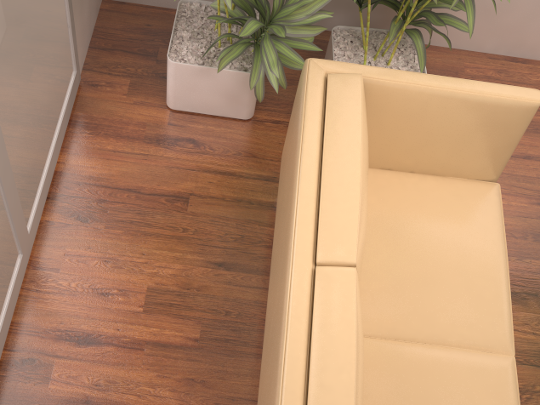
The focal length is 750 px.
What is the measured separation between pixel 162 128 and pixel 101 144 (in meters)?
0.30

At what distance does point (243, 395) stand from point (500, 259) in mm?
1089

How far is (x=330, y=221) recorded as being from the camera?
7.71 ft

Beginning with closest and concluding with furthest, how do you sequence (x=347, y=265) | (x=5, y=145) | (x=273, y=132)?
(x=347, y=265)
(x=5, y=145)
(x=273, y=132)

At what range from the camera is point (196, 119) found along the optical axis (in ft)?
11.9

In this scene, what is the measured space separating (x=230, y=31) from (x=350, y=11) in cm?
83

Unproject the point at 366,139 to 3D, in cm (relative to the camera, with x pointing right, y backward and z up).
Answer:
(33, -261, 21)

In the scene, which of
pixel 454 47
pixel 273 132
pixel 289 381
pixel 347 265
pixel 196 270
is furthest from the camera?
pixel 454 47

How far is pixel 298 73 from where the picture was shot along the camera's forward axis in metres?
3.88

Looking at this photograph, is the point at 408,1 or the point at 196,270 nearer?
the point at 196,270

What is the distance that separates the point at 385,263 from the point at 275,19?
3.63ft

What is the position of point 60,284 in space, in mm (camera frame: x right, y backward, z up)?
(-857, -3009, -333)

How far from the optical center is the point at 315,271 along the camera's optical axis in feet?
7.50

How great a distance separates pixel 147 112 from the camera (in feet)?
11.8

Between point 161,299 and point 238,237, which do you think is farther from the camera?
point 238,237

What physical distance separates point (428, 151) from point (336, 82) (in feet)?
1.72

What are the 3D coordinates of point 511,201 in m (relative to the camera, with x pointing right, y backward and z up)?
(1.11, -3.58, 0.00)

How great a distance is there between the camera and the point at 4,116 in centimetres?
253

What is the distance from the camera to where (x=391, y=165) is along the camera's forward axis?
306 cm

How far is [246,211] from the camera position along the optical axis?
3346mm

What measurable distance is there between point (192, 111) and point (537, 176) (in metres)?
1.66

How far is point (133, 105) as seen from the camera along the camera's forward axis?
11.9 ft
